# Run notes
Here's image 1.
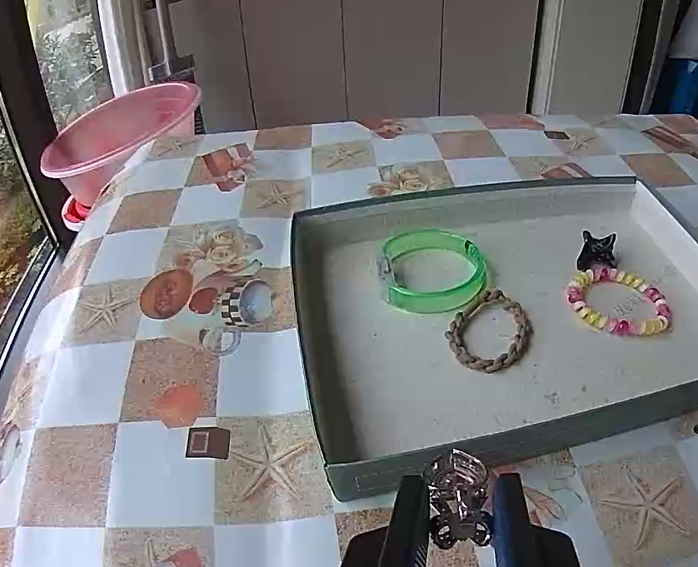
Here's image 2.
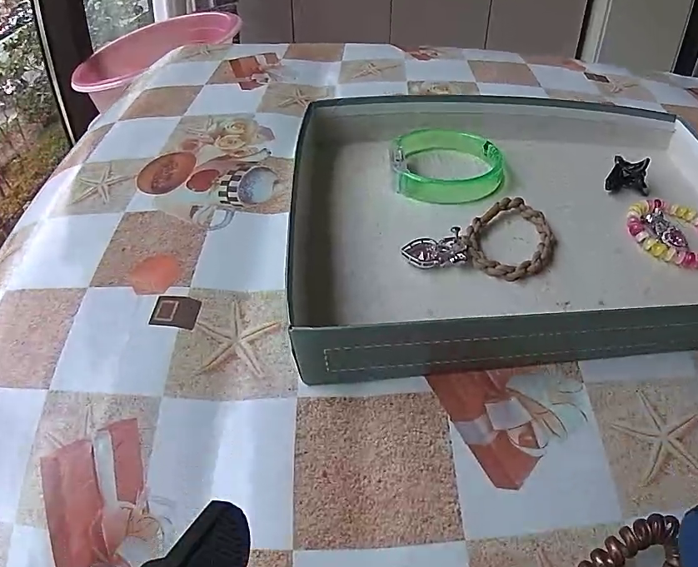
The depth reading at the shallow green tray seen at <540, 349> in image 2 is 206 mm.
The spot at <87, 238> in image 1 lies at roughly 433 mm from the camera.
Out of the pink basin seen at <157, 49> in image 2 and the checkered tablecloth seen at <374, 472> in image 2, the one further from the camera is the pink basin.
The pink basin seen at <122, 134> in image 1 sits 1156 mm from the camera.
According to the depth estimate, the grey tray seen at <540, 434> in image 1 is 224 mm from the camera.
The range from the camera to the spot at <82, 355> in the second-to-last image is 320 mm.
